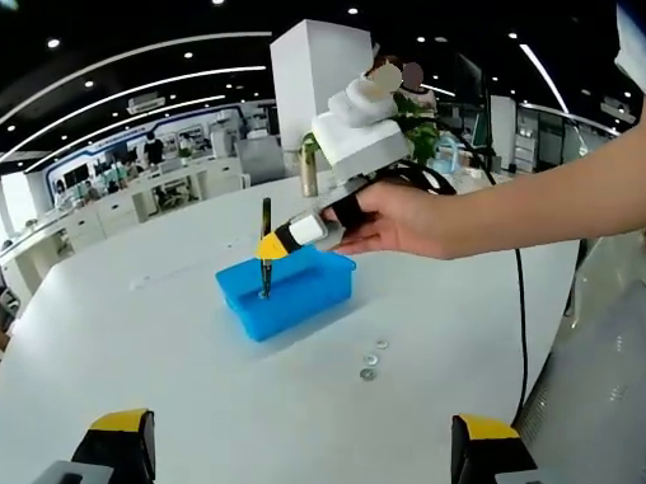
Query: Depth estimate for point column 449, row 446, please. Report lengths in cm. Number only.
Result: 16.6
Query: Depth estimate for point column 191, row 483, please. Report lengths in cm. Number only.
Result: 14.0
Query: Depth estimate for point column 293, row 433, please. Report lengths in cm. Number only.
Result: 19.6
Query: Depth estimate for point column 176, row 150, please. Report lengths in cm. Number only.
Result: 441.4
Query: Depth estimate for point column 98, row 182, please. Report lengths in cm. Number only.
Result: 363.5
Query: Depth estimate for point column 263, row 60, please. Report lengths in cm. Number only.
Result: 397.6
